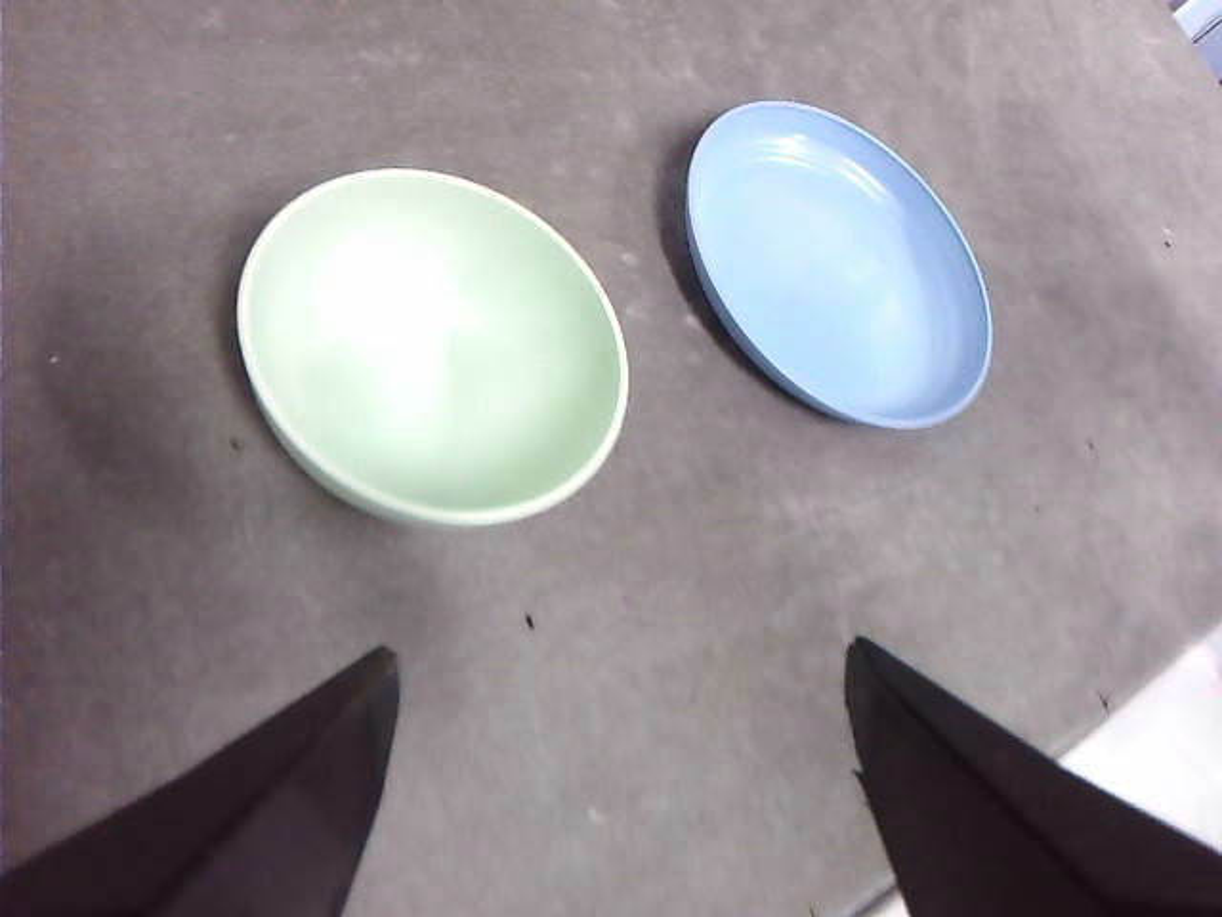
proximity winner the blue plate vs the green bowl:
The green bowl.
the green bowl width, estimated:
13.8 cm.
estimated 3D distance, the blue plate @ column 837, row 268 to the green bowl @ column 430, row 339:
25.3 cm.
